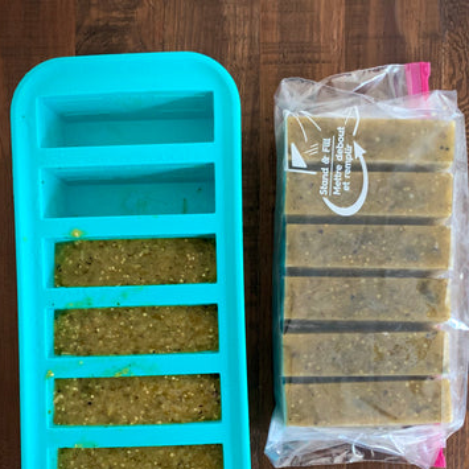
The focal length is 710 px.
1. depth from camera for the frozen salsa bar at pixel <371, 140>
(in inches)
I'd say 18 in.
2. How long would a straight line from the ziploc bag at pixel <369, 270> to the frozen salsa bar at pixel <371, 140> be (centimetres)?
Estimated: 8 cm.
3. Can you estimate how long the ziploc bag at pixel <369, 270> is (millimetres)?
About 256 mm, I think.
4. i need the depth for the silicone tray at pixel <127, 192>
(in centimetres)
That's 48 cm.
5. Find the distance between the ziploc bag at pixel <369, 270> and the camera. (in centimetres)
It's 46 cm away.
